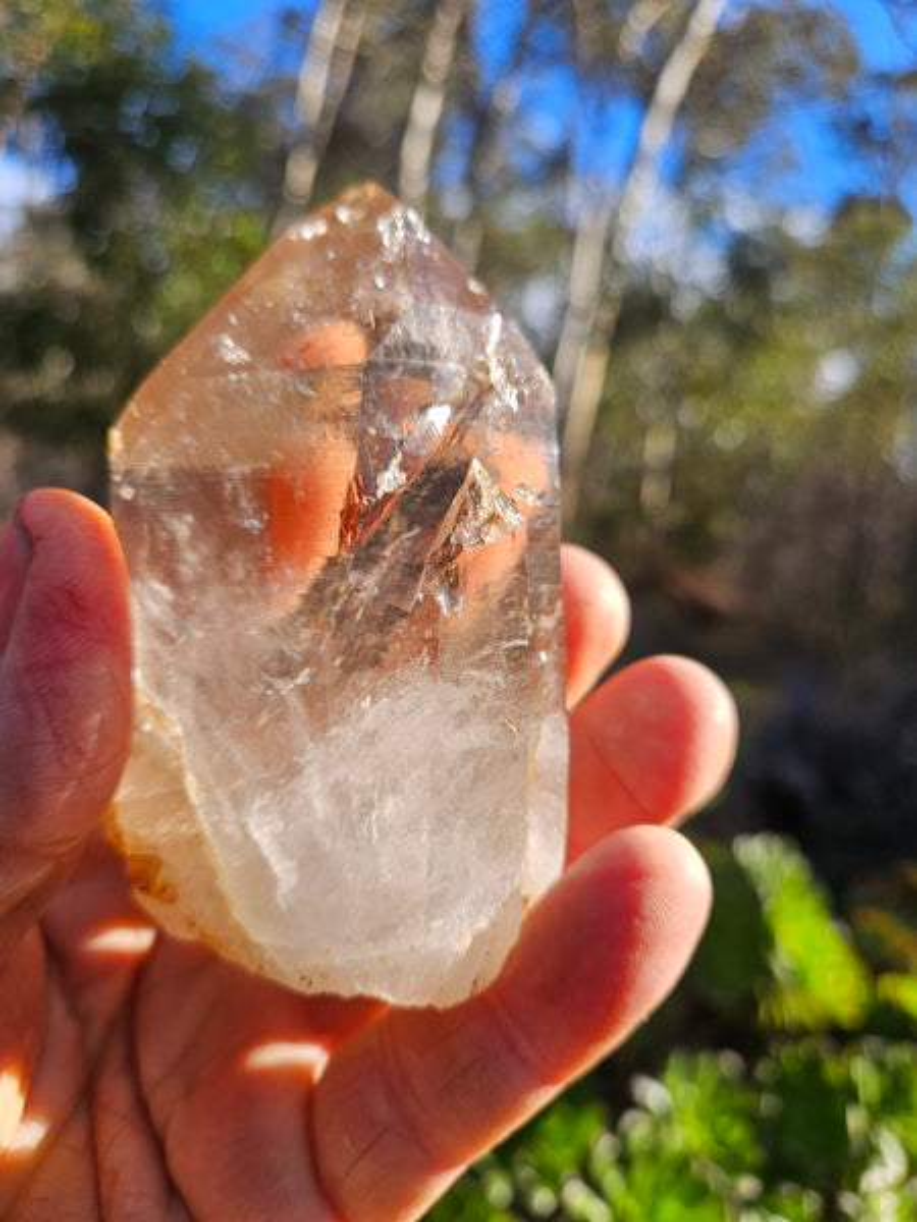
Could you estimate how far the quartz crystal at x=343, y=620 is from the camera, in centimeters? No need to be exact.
About 17 centimeters from the camera.
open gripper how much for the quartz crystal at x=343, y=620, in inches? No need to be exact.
It measures about 2 inches.
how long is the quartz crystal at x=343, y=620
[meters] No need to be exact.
I make the quartz crystal at x=343, y=620 about 0.09 meters.
